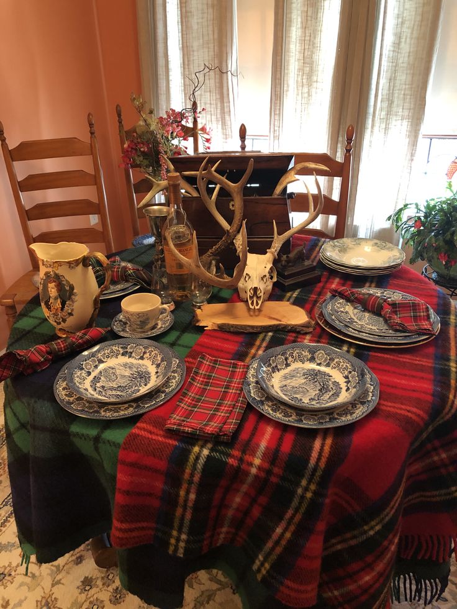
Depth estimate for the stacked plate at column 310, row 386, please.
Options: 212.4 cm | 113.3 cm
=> 113.3 cm
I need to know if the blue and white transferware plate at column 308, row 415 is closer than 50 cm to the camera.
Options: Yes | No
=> No
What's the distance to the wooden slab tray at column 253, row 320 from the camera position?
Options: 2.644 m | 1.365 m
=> 1.365 m
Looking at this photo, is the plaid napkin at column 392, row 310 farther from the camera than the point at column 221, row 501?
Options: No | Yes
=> Yes
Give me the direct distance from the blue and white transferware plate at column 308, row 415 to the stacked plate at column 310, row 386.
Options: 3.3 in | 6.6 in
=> 3.3 in
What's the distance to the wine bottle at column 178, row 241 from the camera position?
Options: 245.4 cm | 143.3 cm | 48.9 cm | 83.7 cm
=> 143.3 cm
